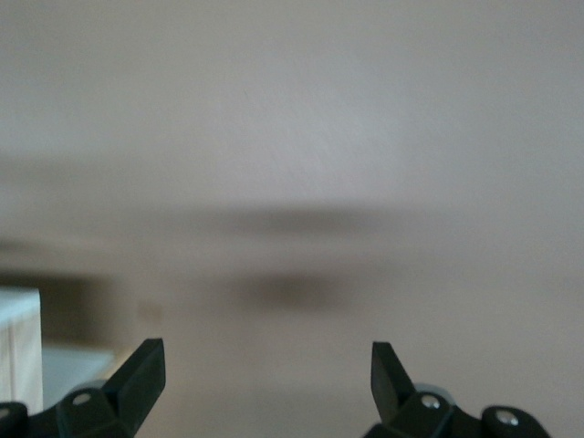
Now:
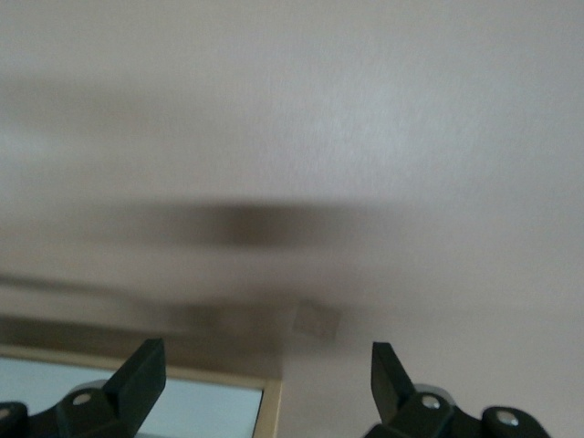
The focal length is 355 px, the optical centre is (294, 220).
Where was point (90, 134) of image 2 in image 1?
[8, 210]
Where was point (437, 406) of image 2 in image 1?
on the gripper
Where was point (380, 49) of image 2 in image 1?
[170, 157]
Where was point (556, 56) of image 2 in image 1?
[269, 158]
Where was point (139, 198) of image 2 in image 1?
[40, 247]
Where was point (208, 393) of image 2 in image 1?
[81, 362]
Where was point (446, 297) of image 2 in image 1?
[223, 301]
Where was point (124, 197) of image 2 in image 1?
[31, 246]
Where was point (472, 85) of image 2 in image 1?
[223, 176]
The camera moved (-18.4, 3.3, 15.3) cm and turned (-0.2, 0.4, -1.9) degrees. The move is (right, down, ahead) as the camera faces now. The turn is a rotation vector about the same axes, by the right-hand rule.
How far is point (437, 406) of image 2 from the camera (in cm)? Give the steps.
In image 1: it moves with the camera, so can't triangulate
Depth by eye ≈ 10.1 cm
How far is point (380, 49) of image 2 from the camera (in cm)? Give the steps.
In image 1: (170, 157)
Lens distortion: small
Corrected for the turn = (170, 157) rotated by (0.2, -0.4, 1.9) degrees = (169, 151)
Disparity in x = 169 - 380 = -211 px
Pixels from centre = 169 - 294 = -125 px
Depth = (focal length · move right - pixels from centre · move ahead) / disparity = (355 · (-18.4) - (-125) · 15.3) / (-211) = (-6532 - (-1912.5)) / (-211) = -4619.5 / (-211) = 21.9 cm
